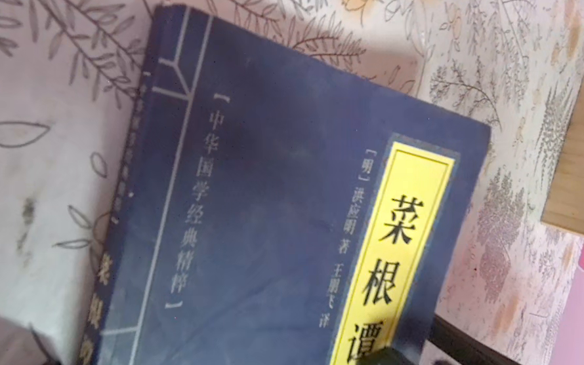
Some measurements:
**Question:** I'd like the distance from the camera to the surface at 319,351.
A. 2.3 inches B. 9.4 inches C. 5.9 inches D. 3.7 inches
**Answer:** C

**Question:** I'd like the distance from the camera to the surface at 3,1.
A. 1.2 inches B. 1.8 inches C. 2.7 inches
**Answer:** C

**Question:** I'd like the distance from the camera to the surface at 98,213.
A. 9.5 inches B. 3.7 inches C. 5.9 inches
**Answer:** B

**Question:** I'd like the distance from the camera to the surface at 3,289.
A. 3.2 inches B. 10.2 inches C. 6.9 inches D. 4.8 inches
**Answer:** A

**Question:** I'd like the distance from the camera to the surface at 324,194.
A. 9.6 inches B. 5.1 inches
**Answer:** B

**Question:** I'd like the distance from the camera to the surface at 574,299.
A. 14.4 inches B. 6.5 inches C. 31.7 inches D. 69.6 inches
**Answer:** C

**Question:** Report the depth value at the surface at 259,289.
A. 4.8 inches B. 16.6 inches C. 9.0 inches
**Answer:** A

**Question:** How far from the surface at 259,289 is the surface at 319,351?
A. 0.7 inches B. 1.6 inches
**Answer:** B

